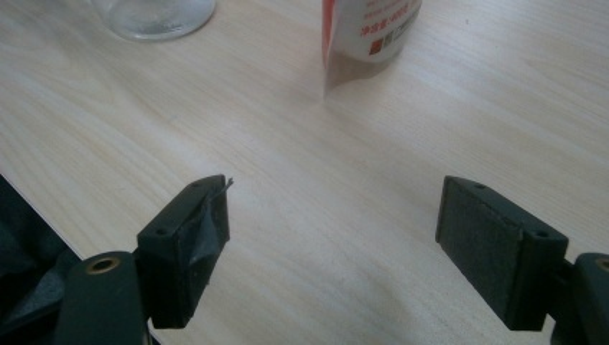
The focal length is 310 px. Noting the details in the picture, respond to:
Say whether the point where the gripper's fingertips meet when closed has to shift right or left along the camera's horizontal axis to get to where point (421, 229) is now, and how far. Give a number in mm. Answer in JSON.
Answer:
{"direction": "right", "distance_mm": 44}

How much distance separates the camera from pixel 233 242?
5.35 inches

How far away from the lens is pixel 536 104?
0.600ft

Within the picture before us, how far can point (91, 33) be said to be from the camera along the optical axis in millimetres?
213

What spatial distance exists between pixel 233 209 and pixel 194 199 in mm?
67

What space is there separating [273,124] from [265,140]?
0.038ft

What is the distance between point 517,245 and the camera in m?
0.07

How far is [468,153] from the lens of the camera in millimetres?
163

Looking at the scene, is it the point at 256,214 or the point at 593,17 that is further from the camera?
the point at 593,17

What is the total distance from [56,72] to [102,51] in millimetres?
30

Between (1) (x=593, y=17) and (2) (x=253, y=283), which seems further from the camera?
(1) (x=593, y=17)

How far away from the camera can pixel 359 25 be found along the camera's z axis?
15.2 cm

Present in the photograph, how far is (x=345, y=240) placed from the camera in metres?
0.14

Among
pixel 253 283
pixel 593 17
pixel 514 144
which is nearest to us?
pixel 253 283

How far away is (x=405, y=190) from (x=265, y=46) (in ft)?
0.43

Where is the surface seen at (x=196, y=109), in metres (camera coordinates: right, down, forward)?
(-0.061, -0.035, 0.177)

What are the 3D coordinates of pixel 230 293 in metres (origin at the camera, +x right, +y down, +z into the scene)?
(-0.029, 0.048, 0.124)

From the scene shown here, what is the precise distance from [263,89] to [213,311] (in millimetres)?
122

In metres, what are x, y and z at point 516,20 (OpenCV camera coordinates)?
(0.155, -0.111, 0.226)

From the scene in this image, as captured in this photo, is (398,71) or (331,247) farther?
(398,71)

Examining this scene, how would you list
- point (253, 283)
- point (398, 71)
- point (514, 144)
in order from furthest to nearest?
point (398, 71) → point (514, 144) → point (253, 283)

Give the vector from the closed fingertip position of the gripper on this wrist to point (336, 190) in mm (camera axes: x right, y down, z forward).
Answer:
(7, 2, 37)

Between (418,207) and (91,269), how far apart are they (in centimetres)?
12.7

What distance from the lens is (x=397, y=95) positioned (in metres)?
0.18

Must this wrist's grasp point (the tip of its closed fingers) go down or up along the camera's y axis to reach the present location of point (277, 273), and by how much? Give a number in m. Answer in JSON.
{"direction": "down", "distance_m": 0.035}

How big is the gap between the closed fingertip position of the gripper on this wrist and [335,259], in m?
0.04

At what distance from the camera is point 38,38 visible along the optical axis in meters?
0.21
